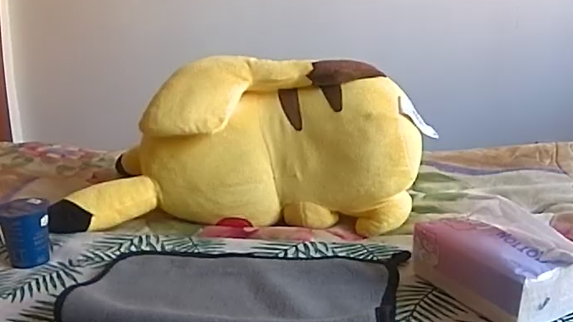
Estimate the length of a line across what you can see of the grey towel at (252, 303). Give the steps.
True size ≈ 29.9 cm
Edge pixels: (56, 304), (394, 303)
Apparent size = sqrt((394 - 56)^2 + (304 - 303)^2) = 338 px
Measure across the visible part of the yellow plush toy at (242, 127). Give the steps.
True size ≈ 21.5 cm
Edge pixels: (241, 218), (244, 57)
Apparent size = sqrt((244 - 241)^2 + (218 - 57)^2) = 161 px
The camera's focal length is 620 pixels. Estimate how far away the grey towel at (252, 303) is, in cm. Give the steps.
Depth = focal length * true size / apparent size = 620 * 29.9 / 338 = 54.8 cm
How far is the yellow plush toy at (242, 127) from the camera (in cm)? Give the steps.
Depth = focal length * true size / apparent size = 620 * 21.5 / 161 = 82.8 cm
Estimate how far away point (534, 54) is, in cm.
167.9
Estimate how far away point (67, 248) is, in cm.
67.9
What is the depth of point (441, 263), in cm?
57.2
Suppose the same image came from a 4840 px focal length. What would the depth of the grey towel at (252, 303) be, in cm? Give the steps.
Depth = focal length * true size / apparent size = 4840 * 29.9 / 338 = 428.2 cm
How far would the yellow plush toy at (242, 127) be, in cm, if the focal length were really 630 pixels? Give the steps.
Depth = focal length * true size / apparent size = 630 * 21.5 / 161 = 84.1 cm
